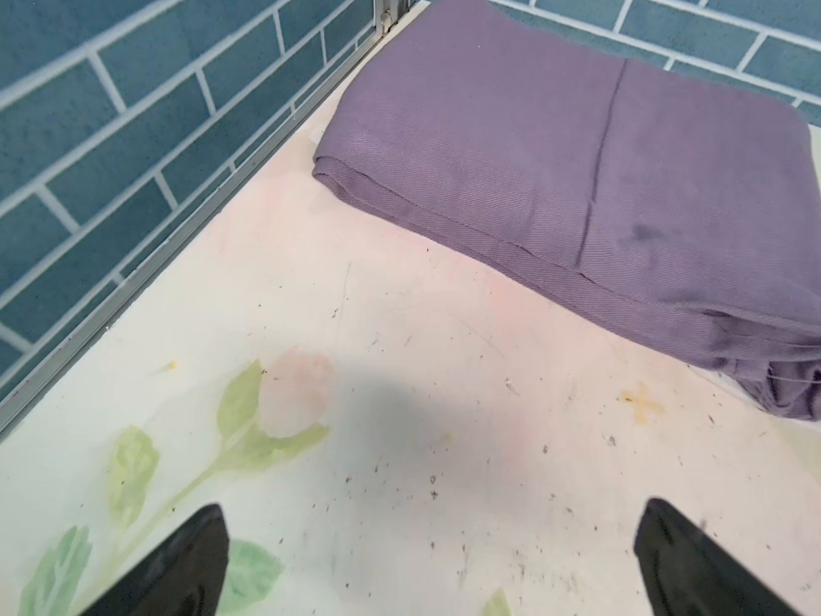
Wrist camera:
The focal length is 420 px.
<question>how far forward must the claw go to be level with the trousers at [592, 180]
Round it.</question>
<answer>about 9in</answer>
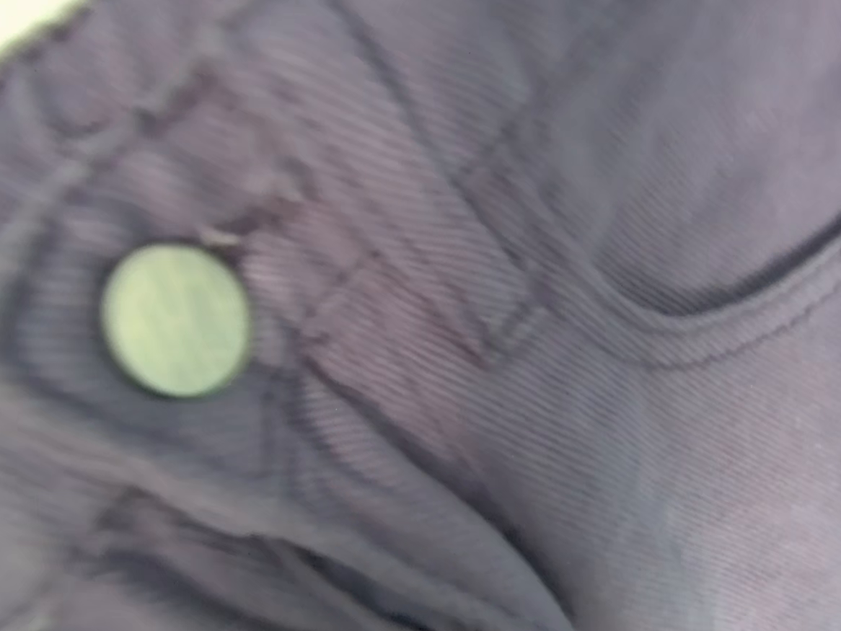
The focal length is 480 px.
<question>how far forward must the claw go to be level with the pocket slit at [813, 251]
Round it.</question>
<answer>about 1in</answer>
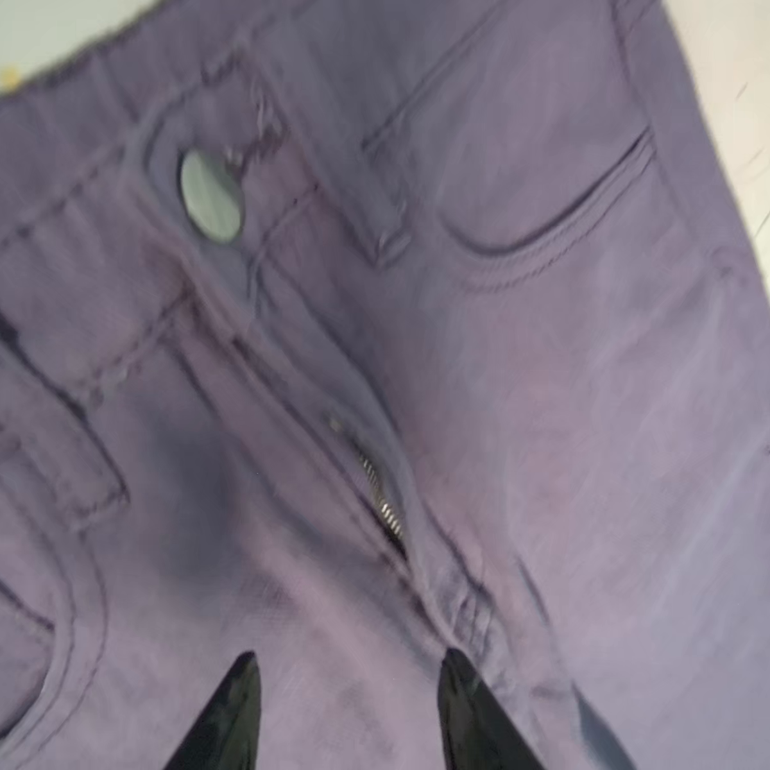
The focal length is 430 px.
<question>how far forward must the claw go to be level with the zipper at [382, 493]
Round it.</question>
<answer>about 2in</answer>
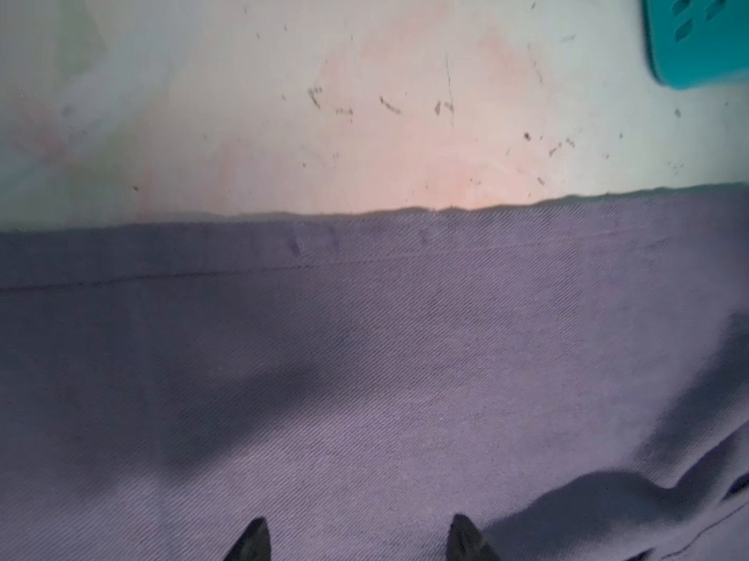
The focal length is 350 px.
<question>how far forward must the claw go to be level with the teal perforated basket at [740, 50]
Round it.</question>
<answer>about 5in</answer>
